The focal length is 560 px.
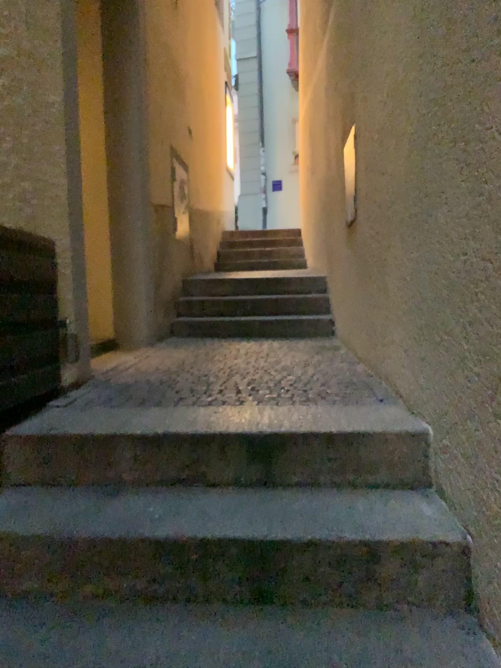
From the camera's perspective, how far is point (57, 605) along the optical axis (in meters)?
1.39

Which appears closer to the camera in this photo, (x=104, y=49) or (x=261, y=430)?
(x=261, y=430)

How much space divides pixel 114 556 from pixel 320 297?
3754 millimetres

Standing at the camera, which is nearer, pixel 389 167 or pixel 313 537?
pixel 313 537

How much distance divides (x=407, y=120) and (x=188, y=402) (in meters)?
1.27

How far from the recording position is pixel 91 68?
13.0 ft

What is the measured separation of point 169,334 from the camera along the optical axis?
4.57 m

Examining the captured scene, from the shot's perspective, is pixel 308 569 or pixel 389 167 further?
pixel 389 167

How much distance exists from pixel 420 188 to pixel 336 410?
79 cm

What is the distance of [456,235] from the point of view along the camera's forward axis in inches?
55.0

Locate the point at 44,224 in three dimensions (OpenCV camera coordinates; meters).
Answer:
(-0.78, -0.39, 2.12)

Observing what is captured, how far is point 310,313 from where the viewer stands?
4.83 m

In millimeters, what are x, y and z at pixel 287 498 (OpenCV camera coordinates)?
(107, 491, 1599)

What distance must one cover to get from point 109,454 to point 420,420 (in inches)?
38.2

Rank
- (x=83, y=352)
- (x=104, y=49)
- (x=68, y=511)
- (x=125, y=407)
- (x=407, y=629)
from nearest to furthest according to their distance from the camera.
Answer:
(x=407, y=629)
(x=68, y=511)
(x=125, y=407)
(x=83, y=352)
(x=104, y=49)

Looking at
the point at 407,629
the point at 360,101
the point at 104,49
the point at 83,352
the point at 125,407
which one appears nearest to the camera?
the point at 407,629

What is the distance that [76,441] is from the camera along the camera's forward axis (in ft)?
5.73

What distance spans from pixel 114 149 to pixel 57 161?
72.8 inches

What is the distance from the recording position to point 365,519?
4.87ft

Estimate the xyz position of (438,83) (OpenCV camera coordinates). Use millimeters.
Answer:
(517, -665, 1530)

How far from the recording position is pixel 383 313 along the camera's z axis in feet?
7.81

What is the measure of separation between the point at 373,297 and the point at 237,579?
1.60 metres

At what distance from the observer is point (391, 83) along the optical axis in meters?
2.08
